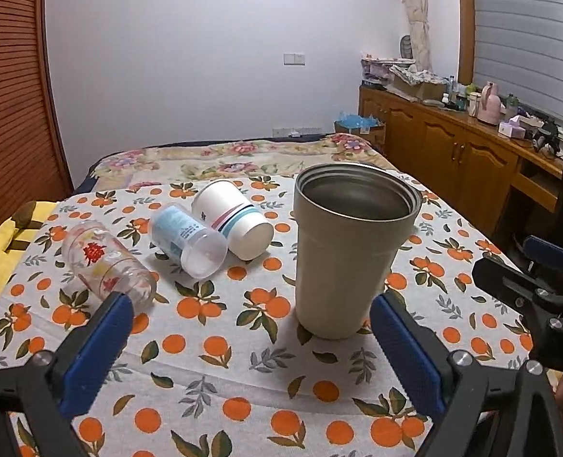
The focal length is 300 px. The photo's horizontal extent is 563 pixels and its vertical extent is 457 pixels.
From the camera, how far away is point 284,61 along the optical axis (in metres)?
2.004

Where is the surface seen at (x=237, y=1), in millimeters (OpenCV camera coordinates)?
(-278, -1621, 1643)

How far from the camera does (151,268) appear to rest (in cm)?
30.8

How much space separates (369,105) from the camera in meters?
2.167

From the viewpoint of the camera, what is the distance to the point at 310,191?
22.3 centimetres

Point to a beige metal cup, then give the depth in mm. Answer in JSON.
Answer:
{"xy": [349, 251], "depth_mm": 181}

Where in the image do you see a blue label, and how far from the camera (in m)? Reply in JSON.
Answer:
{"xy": [175, 225], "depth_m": 0.291}

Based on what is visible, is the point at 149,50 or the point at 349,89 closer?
the point at 149,50

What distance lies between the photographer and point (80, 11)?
4.267 ft

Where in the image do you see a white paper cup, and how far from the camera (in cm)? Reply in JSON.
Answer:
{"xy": [231, 217], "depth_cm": 31.5}

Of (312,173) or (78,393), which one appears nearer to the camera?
(78,393)

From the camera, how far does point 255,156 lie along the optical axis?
134.7 centimetres

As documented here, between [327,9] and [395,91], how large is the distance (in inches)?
33.38

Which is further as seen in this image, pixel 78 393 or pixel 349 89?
pixel 349 89

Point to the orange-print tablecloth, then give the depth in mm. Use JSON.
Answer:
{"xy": [217, 374], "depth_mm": 213}

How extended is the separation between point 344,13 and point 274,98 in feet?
3.136

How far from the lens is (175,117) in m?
2.007

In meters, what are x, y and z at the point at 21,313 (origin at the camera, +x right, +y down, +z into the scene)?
(-0.277, 0.099, 0.217)

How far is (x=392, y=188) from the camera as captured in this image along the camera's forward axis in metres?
0.222

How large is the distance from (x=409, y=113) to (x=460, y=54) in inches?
25.72

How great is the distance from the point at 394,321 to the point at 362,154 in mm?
1365
